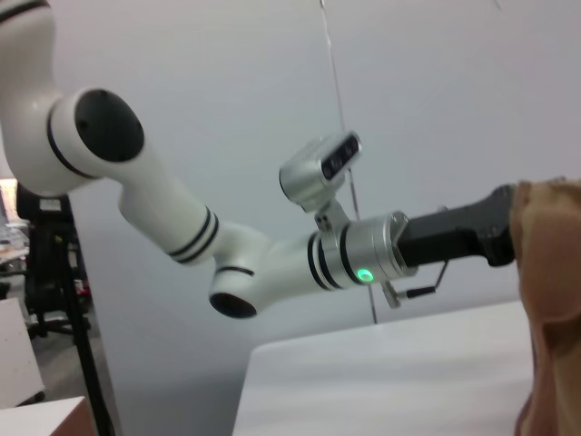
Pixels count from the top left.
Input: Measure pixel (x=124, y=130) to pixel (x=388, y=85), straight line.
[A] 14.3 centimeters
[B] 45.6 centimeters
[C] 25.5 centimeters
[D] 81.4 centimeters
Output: B
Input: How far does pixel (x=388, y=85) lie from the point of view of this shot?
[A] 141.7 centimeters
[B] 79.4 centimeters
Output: B
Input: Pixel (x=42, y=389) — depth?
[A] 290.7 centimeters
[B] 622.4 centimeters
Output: A
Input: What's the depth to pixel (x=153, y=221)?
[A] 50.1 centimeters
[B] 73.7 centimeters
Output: A
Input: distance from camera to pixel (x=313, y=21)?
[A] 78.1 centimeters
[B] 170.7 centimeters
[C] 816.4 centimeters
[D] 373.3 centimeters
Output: A
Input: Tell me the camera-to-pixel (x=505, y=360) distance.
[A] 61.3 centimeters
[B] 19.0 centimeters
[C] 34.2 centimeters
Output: A
